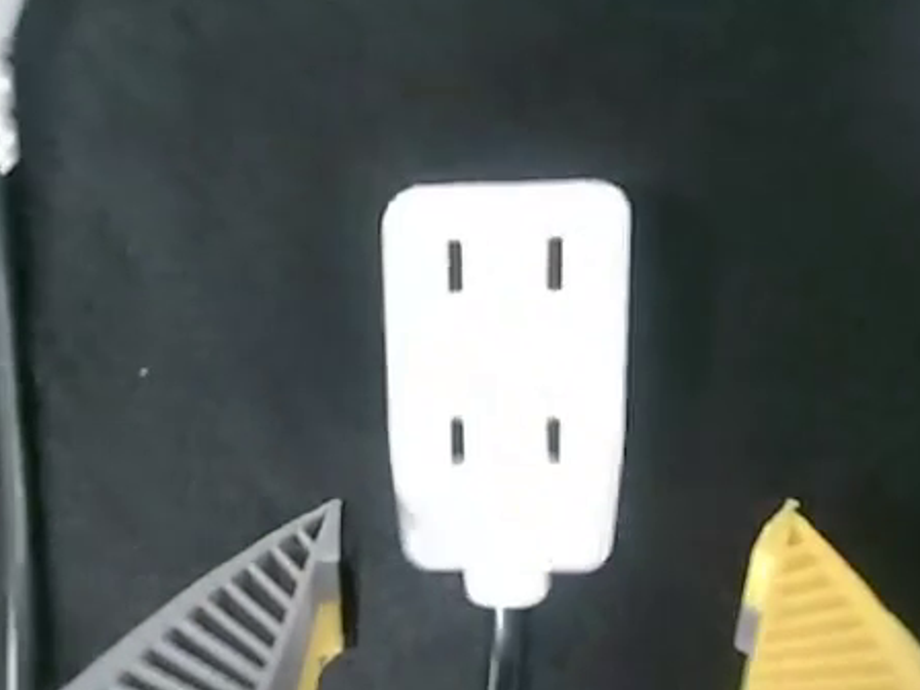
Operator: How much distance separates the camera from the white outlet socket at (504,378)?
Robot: 11.6 cm.
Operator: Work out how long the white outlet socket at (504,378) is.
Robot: 5.6 cm.
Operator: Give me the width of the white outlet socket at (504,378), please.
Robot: 3.0 cm.
